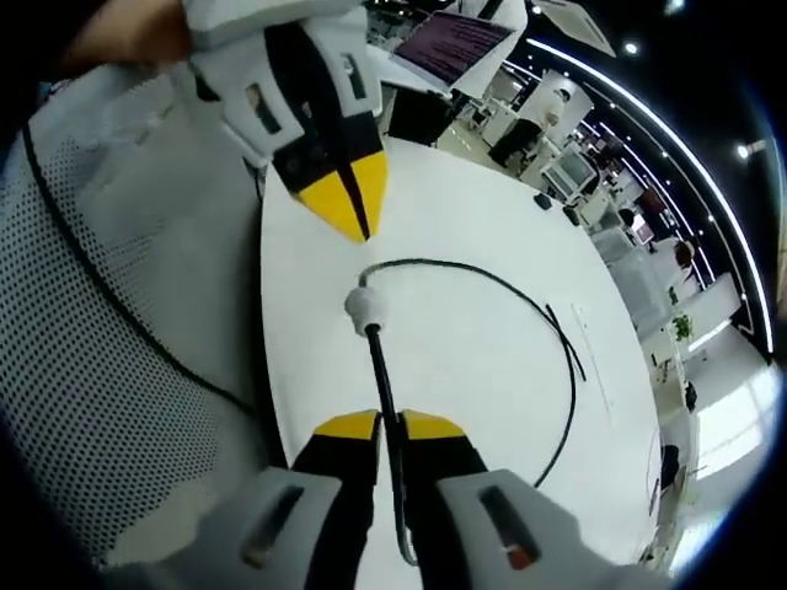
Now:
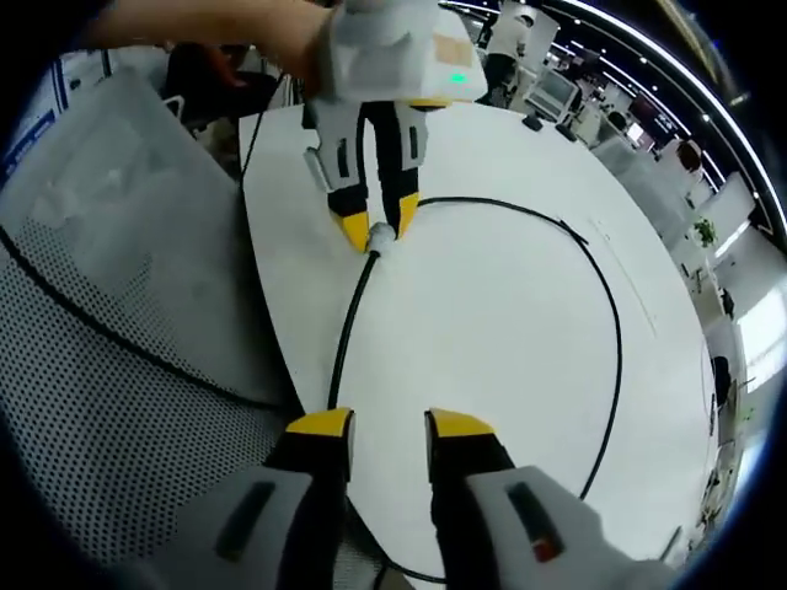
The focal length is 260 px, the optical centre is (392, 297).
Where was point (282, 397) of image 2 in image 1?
[254, 401]
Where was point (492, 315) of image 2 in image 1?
[458, 377]
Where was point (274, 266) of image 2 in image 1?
[277, 280]
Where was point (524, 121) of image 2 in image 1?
[536, 197]
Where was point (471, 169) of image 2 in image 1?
[475, 236]
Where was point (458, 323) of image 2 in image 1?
[426, 378]
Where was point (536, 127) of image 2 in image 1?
[546, 206]
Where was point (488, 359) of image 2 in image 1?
[446, 415]
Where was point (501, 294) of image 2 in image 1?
[470, 360]
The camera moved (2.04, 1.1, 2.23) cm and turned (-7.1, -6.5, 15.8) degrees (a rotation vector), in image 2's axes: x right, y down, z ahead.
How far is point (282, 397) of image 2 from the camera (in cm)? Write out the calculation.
Same point in image 1: (254, 401)
Lens distortion: too large to triangulate
Depth ≈ 19.2 cm
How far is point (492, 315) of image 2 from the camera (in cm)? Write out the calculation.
Same point in image 1: (458, 377)
Lens distortion: small
Without the rotation = (458, 377) rotated by (7.1, 6.5, -15.8) degrees = (503, 321)
Shift in x = 503 − 492 = 11 px
Pixels from centre = 503 − 392 = 111 px
Depth = (focal length × move right − pixels from centre × move ahead) / shift = (260 × 2.04 − 111 × 2.23) / 11 = (530.4 − 247.53) / 11 = 282.87 / 11 = 25.7 cm
